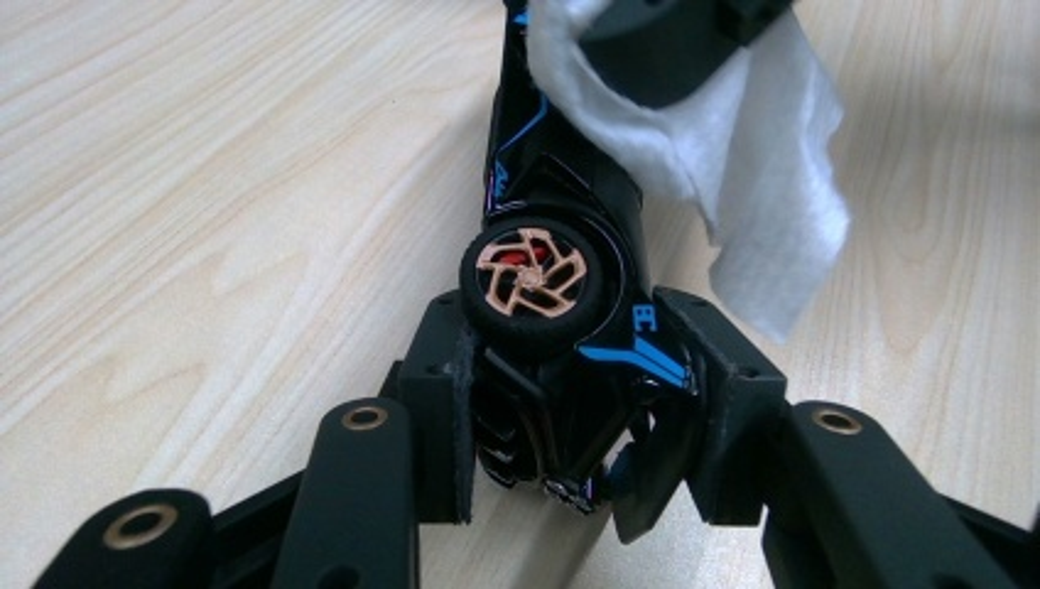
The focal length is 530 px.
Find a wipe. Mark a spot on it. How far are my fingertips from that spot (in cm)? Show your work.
Where the fingertips would meet: at (565, 330), depth ≈ 11.4 cm
Wipe: at (724, 153), depth ≈ 9.6 cm
Forward = object depth - fingertip depth = 9.6 - 11.4 = -1.8 cm
Right of the fingertips ≈ 2.7 cm
Down from the fingertips ≈ -3.3 cm
Distance = √(forward² + right² + down²) = √((-1.8)² + 2.7² + (-3.3)²) = 4.6 cm
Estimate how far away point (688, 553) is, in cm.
12.0
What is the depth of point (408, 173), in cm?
18.0
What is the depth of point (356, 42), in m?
0.217
